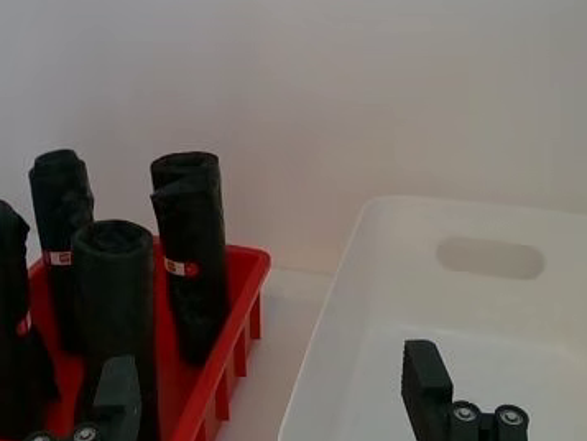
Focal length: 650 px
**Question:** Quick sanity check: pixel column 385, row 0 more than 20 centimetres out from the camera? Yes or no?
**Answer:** yes

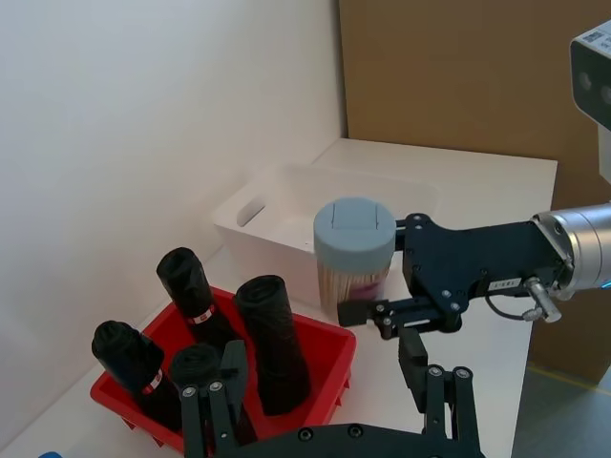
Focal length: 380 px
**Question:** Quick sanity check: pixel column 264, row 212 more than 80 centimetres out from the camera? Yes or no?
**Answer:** no

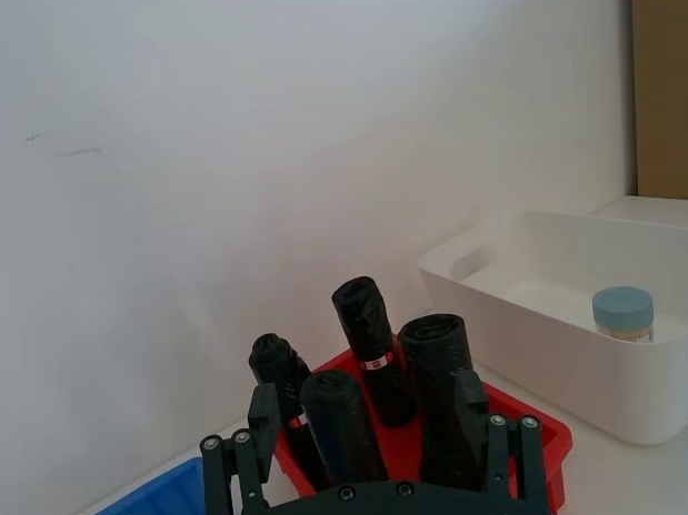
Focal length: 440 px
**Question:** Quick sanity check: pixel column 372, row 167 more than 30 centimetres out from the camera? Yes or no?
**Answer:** yes

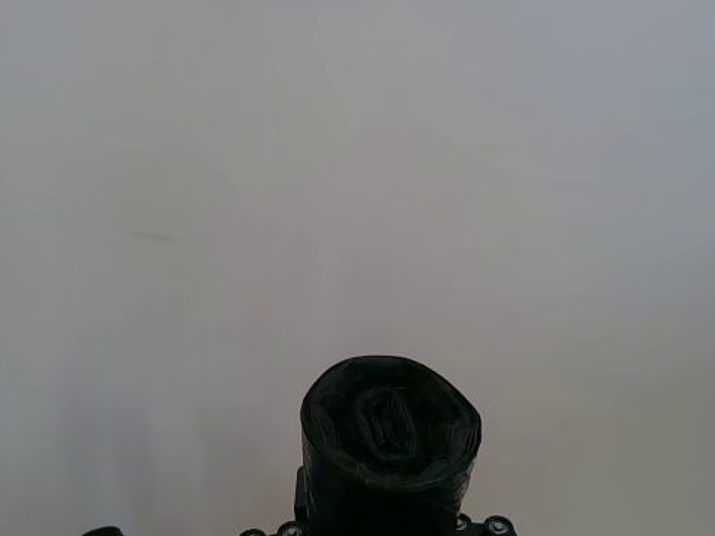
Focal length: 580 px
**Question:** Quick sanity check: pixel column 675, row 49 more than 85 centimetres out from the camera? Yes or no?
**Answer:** no

